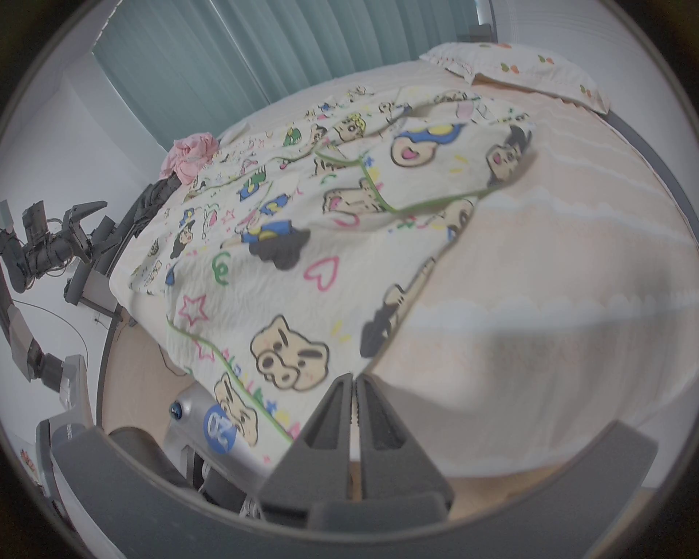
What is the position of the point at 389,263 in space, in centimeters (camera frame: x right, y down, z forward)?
(2.1, -0.8, 9.5)

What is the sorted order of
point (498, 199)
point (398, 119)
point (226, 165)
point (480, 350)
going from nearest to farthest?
point (480, 350), point (498, 199), point (398, 119), point (226, 165)

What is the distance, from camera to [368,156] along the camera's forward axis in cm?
11.1

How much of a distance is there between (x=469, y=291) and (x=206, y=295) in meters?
0.155

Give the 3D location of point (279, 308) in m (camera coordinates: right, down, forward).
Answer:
(-0.041, 0.017, 0.106)

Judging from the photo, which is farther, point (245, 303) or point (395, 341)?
point (245, 303)

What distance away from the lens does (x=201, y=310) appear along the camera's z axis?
0.107 meters

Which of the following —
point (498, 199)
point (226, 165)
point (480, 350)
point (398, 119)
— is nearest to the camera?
point (480, 350)

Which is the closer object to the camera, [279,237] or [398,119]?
[279,237]

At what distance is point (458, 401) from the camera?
0.065 metres

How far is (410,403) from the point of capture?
0.073m

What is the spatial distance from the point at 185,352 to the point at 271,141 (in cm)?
35.8

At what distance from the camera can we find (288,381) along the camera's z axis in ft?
0.300

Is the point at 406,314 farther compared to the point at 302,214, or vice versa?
the point at 302,214

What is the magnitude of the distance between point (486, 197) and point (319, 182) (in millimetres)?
113

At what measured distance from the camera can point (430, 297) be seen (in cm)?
8.7

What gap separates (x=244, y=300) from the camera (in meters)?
0.109

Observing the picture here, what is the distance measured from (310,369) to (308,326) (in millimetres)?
23

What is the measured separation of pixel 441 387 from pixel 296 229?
0.107 metres

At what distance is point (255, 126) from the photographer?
0.541m

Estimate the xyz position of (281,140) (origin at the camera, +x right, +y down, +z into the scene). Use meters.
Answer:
(-0.117, -0.239, 0.267)

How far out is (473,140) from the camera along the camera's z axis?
0.252 ft
